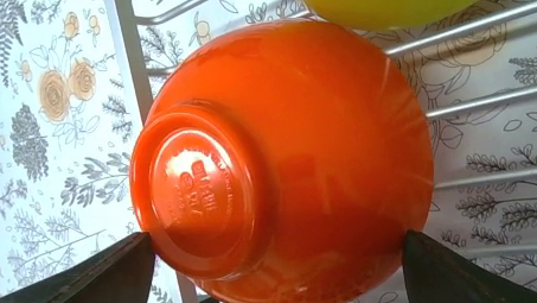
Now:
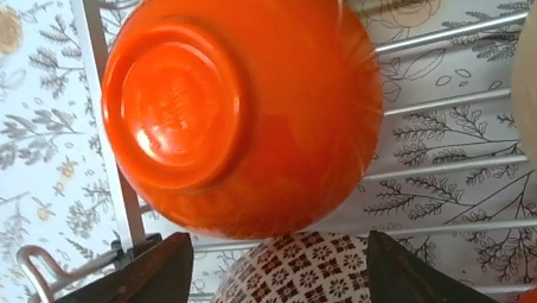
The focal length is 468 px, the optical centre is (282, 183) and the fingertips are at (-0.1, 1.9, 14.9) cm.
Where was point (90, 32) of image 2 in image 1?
[137, 97]
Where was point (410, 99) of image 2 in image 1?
[474, 146]
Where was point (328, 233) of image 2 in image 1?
out of view
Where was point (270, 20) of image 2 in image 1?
[293, 93]
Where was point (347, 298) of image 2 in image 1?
out of view
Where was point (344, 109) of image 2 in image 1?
[387, 175]
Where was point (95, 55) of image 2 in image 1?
[142, 117]
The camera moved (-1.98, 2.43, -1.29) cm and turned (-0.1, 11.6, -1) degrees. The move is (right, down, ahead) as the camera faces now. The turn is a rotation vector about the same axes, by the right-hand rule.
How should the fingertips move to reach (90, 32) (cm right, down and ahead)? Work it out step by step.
Same point in image 1: (137, 97)
Lens distortion: small
Without the rotation = (137, 97) rotated by (0.1, -11.6, 1) degrees = (26, 85)
Disparity in x = 26 - 90 = -64 px
Pixels from centre = 26 - 282 = -256 px
Depth = (focal length * move right - pixels from centre * move ahead) / disparity = (468 * (-1.98) - (-256) * (-1.29)) / (-64) = (-926.64 - 330.24) / (-64) = -1256.88 / (-64) = 19.6 cm
Right of the camera = (x - centre x) * depth / focal length = (90 - 282) * 19.6 / 468 = -8.0 cm
Down from the camera = (y - centre y) * depth / focal length = (32 - 183) * 19.6 / 468 = -6.3 cm
Offset = (right, down, depth) - fingertips = (-8.0, -6.3, 19.6) - (-0.1, 1.9, 14.9) = (-7.9, -8.2, 4.7) cm
Is that point where the fingertips would close? no
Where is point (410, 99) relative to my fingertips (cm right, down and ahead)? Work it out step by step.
Same point in image 1: (474, 146)
Lens distortion: small
Without the rotation = (474, 146) rotated by (0.1, -11.6, 1) degrees = (371, 150)
Disparity in y = 150 - 99 = 51 px
Pixels from centre = 150 - 183 = -33 px
Depth = (focal length * move down - pixels from centre * move ahead) / disparity = (468 * 2.43 - (-33) * (-1.29)) / 51 = (1137.24 - 42.57) / 51 = 1094.67 / 51 = 21.5 cm
Right of the camera = (x - centre x) * depth / focal length = (410 - 282) * 21.5 / 468 = 5.9 cm
Down from the camera = (y - centre y) * depth / focal length = (99 - 183) * 21.5 / 468 = -3.9 cm
Offset = (right, down, depth) - fingertips = (5.9, -3.9, 21.5) - (-0.1, 1.9, 14.9) = (6.0, -5.8, 6.6) cm
Is that point where the fingertips would close? no
